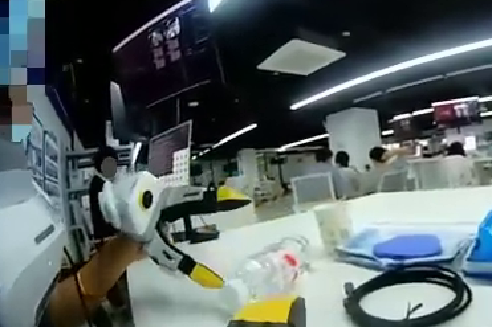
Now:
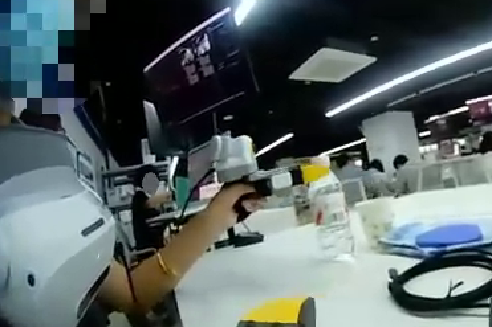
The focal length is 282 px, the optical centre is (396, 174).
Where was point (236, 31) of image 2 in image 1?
[208, 16]
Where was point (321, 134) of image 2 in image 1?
[284, 126]
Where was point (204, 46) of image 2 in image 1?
[174, 30]
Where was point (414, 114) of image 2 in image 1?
[379, 112]
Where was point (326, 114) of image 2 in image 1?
[291, 106]
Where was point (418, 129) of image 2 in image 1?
[381, 127]
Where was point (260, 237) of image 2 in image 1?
[216, 234]
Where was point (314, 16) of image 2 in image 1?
[289, 6]
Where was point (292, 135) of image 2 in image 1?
[255, 126]
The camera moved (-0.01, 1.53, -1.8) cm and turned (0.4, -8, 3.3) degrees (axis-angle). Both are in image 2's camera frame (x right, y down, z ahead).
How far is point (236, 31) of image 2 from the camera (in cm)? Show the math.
Same point in image 1: (208, 16)
Lens distortion: too large to triangulate
Depth: about 79.6 cm
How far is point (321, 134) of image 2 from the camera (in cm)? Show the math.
Same point in image 1: (284, 126)
Lens distortion: too large to triangulate
Depth: about 536.6 cm
